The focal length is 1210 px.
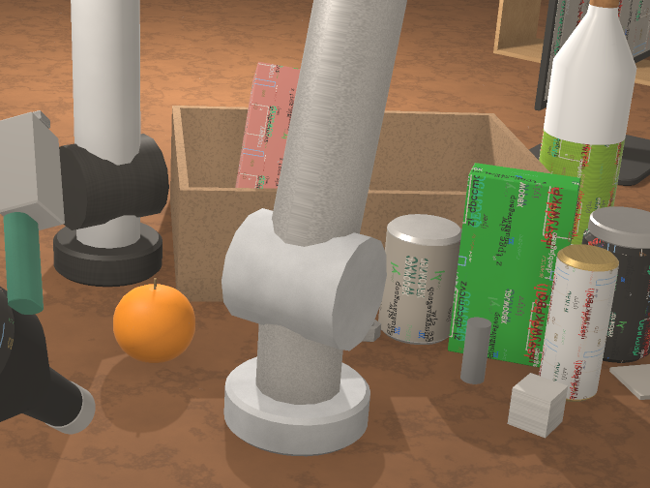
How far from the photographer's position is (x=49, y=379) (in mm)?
684

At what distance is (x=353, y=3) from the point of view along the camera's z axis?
912 millimetres

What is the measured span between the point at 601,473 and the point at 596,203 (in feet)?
1.37

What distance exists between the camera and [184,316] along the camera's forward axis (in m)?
1.08

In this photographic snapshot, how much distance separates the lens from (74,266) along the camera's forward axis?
124.2cm

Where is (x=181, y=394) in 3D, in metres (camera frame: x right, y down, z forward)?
(-0.125, 0.131, 1.054)

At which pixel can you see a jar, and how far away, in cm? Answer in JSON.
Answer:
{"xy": [635, 276], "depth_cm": 112.9}

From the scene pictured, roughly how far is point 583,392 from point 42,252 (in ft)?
1.97

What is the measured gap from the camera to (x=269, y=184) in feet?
4.14

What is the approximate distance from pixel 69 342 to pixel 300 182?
12.75 inches

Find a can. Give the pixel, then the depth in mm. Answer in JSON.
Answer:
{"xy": [420, 278], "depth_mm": 1145}

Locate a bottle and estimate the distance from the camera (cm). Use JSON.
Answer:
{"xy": [590, 109], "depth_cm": 128.5}

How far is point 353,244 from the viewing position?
93.3 cm

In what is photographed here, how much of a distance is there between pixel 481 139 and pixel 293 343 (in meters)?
0.64

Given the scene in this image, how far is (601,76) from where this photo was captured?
50.03 inches

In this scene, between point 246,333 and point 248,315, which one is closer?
point 248,315

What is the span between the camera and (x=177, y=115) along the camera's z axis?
141.9 cm

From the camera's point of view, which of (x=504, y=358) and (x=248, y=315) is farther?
(x=504, y=358)

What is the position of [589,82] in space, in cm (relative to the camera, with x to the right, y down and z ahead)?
(27.6, -16.8, 127.5)

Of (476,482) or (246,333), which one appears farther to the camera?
(246,333)
